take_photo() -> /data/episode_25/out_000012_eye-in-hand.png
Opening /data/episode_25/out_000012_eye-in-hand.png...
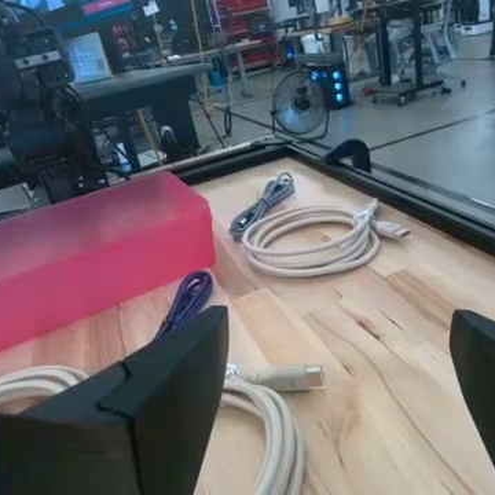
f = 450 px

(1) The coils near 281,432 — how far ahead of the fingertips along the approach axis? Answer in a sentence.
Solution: To be level with the coils near 281,432, the gripper must still advance 4.4 inches.
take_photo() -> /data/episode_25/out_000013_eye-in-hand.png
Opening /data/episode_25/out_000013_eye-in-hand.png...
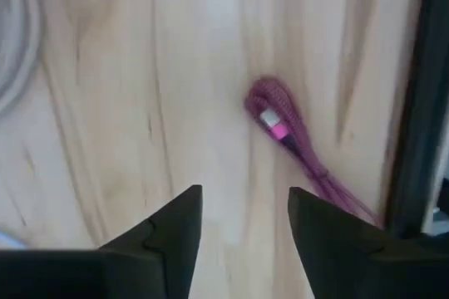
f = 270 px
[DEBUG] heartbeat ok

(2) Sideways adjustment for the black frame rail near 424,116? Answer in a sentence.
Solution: In the left-right direction, the black frame rail near 424,116 is displaced from the claw by 5.3 inches right.
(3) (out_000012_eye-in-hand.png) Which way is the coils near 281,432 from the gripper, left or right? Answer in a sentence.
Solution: To line up with the coils near 281,432, the gripper must shift left.
